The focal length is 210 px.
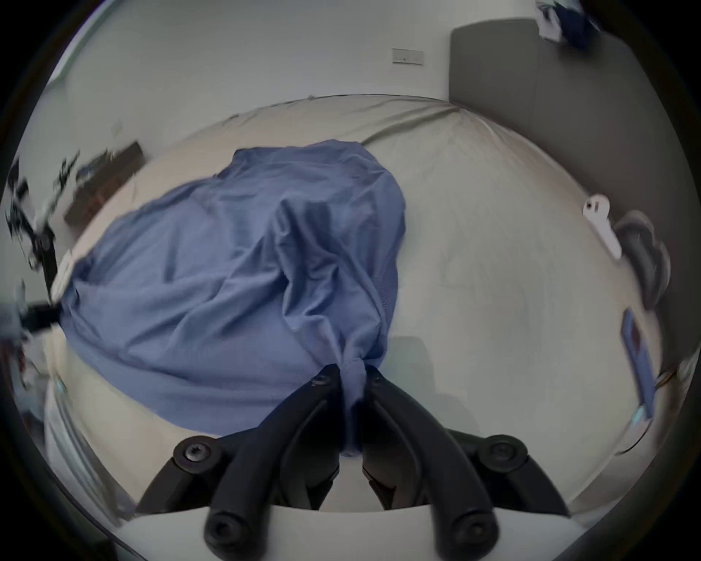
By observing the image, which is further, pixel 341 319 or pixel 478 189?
pixel 478 189

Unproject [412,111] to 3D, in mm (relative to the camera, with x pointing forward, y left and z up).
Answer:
(469, -186, 510)

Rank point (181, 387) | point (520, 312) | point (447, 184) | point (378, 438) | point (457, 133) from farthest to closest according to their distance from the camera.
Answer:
point (457, 133), point (447, 184), point (520, 312), point (181, 387), point (378, 438)

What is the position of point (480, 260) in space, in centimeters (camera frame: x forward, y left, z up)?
(16.2, -11.6, 1.8)

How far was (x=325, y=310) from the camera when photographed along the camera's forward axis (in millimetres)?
134

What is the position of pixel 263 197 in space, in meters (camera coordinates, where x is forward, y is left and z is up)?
(0.193, 0.091, 0.087)

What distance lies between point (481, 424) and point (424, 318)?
0.272ft

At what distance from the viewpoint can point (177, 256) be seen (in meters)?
0.16

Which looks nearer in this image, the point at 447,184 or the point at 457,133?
the point at 447,184

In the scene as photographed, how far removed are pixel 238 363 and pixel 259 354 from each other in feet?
0.06

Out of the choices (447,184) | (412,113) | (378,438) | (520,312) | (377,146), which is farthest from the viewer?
(412,113)

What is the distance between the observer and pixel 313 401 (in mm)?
73

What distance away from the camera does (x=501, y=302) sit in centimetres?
14.0

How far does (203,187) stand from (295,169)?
0.13 metres

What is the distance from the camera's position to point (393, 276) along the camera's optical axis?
146 millimetres

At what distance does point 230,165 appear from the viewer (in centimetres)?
22.8

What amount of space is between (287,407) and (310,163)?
0.24m

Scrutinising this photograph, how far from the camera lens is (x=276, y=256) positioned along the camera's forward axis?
14.5 cm

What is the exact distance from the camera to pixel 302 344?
0.406 ft

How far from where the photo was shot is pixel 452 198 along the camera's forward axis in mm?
210

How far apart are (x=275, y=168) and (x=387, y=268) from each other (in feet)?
0.62

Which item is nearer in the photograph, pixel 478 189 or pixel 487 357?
pixel 487 357

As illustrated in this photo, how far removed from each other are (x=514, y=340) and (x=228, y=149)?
46.4 cm
